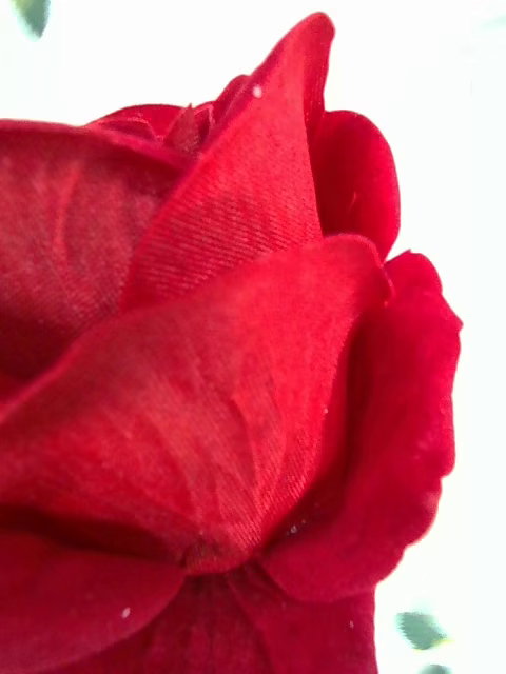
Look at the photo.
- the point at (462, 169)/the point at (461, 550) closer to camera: the point at (462, 169)
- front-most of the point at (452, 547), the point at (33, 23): the point at (33, 23)
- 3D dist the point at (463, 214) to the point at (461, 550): 18.1 centimetres
